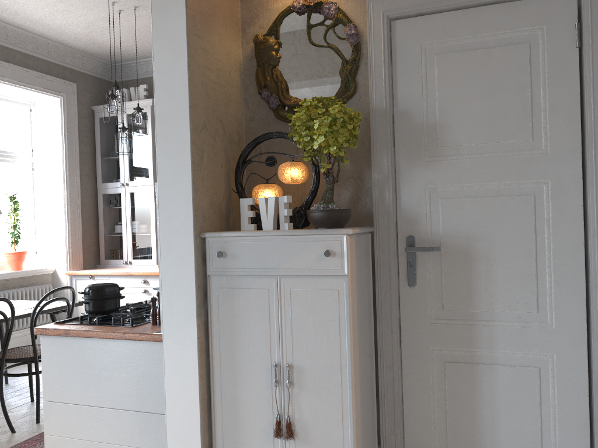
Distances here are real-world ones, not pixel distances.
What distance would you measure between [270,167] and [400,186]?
0.65 m

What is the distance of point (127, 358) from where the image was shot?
2330 millimetres

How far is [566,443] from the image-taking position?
2086 millimetres

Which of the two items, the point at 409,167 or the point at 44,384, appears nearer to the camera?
the point at 409,167

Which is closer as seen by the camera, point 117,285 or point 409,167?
point 409,167

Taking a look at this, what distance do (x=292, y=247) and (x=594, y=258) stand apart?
1176mm

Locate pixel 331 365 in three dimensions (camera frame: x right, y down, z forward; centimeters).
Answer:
(4, 55, 200)

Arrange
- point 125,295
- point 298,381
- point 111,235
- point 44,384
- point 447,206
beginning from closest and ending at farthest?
1. point 298,381
2. point 447,206
3. point 44,384
4. point 125,295
5. point 111,235

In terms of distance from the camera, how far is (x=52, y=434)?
2487mm

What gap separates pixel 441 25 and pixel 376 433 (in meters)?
1.80

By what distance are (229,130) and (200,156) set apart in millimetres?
297

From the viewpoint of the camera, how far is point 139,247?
5929 mm

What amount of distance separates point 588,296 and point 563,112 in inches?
29.3

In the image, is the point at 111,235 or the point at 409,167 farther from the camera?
the point at 111,235

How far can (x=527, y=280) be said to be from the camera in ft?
6.97

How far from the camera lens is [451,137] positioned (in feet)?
7.26

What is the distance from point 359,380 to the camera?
2051 millimetres

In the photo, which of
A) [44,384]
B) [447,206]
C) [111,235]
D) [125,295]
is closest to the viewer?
[447,206]

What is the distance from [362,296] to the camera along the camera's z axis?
6.98ft

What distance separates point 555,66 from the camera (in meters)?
2.07

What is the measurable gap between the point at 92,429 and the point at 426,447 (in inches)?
60.2

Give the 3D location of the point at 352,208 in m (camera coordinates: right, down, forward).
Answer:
(0.14, -0.07, 2.39)

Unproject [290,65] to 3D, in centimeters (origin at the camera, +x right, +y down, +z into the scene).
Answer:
(-15, -76, 247)
